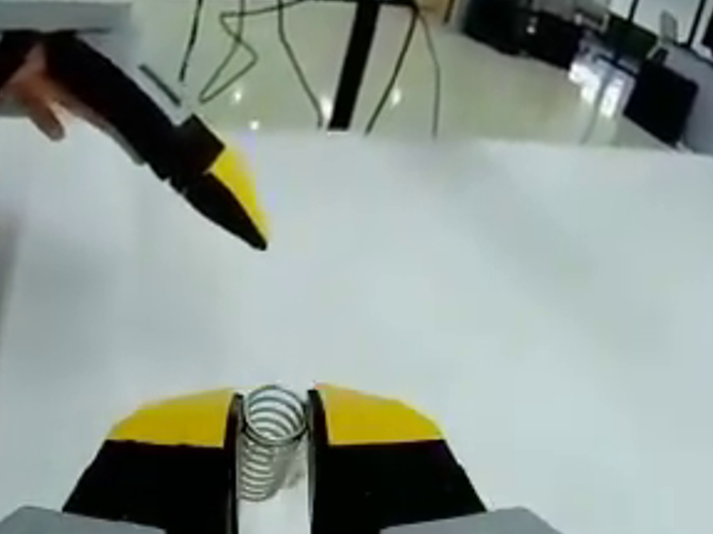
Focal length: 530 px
- I want the depth gap: how far behind point [8, 180] is point [314, 48]? Tell me briefly.
- Roughly 2.67 m farther from the camera.
- Say the depth of point [120, 227]. Tell me briefly.
- About 0.33 m.
- distance from camera to point [515, 309]? Tell me briefly.
- Somewhere near 0.37 m.
- From where the camera stands, is point [339, 21] or point [480, 18] closer? Tell me briefly.
- Closer: point [339, 21]
- Check whether the distance from the camera to point [684, 48] exceeds 6.2 m. Yes or no?
- No.
- How far would I have to move to get from point [120, 227] to point [8, 180] in a straight line? Tell me briefly.
- ~0.10 m
- need distance point [314, 48] to point [684, 48]
Tell me briefly.
- That's roughly 3.28 m.
